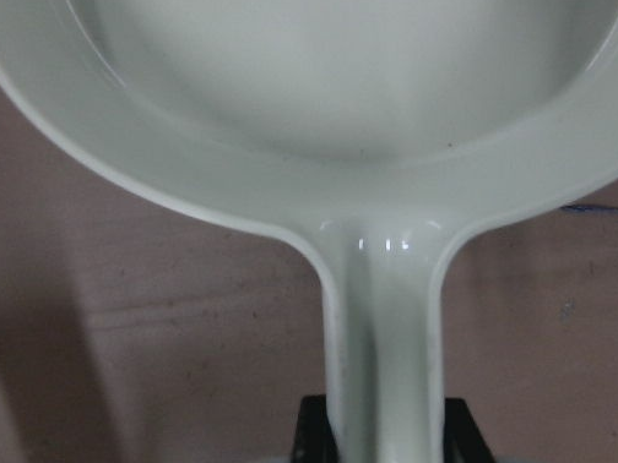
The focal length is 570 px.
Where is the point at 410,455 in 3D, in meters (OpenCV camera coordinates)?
(0.026, 0.057, 0.143)

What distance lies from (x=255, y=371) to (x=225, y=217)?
19.3 cm

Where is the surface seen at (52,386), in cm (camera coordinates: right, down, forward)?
(-14.7, 8.9, 33.7)

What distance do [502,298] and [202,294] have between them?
0.171 metres

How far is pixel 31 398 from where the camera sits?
33.9cm

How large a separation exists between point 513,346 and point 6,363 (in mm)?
291

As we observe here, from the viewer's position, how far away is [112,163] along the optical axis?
15.9 cm

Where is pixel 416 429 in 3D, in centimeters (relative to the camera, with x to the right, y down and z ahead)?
(2.7, 5.0, 14.3)

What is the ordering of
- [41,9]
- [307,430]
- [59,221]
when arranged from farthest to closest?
[59,221], [41,9], [307,430]

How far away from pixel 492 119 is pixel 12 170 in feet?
0.844

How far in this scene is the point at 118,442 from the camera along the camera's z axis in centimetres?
34.1

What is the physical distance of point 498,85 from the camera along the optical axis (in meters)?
0.198

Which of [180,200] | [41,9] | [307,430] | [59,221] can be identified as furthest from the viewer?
[59,221]

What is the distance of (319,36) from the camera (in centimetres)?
20.1

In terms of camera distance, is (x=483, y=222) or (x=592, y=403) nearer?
(x=483, y=222)

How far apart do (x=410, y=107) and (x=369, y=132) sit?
0.056 ft

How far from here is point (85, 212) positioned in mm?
323

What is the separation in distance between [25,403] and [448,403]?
0.280 meters

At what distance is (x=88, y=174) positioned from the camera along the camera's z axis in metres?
0.320

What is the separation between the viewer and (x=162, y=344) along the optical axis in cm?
33.2

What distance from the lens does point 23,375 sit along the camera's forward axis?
0.337 metres

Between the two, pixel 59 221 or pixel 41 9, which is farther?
pixel 59 221
